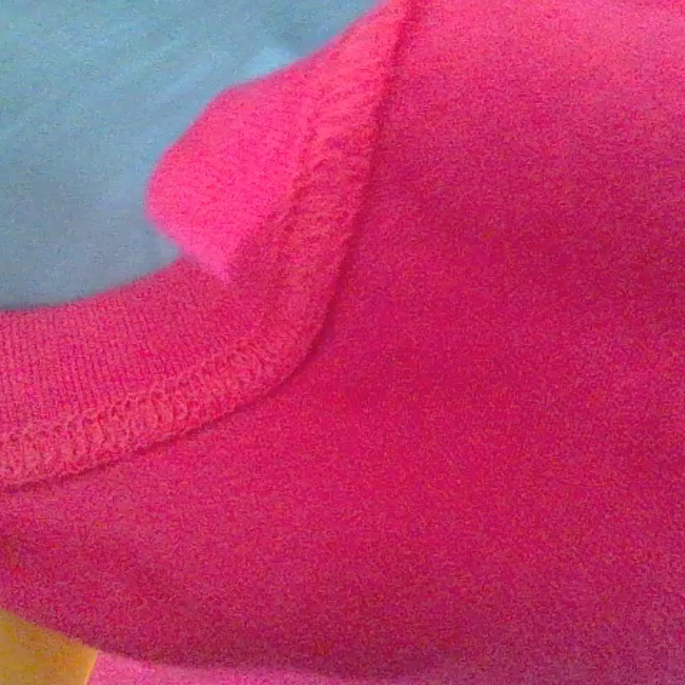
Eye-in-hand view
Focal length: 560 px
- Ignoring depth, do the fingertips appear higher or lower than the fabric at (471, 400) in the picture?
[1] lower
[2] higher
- [1]
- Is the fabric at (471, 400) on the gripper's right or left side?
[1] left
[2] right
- [2]
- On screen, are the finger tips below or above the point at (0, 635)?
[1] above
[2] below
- [1]
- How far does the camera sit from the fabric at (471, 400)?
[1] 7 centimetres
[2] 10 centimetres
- [2]
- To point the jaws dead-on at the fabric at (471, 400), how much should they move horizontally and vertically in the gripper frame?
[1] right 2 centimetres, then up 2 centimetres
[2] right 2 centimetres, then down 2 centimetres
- [1]
